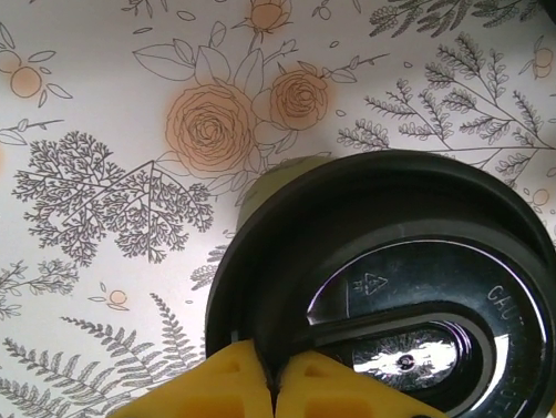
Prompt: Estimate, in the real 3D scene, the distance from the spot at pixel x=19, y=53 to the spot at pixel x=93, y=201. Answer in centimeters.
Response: 6.6 centimeters or so.

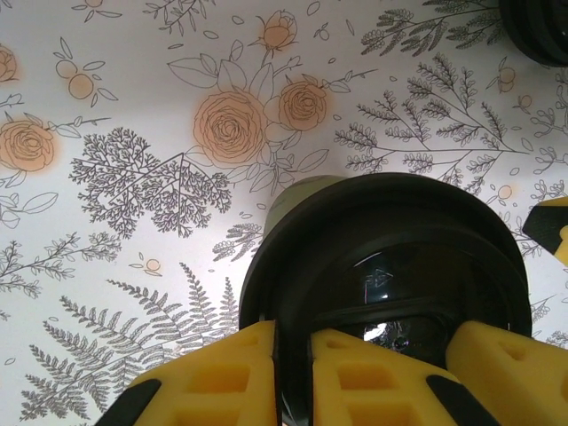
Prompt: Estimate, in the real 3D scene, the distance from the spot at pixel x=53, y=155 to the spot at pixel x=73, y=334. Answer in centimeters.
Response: 10.7 centimeters or so.

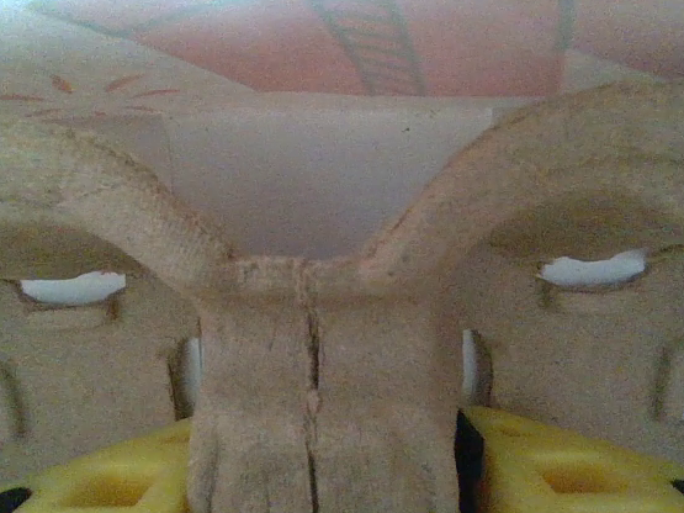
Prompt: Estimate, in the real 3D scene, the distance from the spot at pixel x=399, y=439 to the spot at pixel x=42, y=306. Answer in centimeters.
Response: 7.5 centimeters or so.

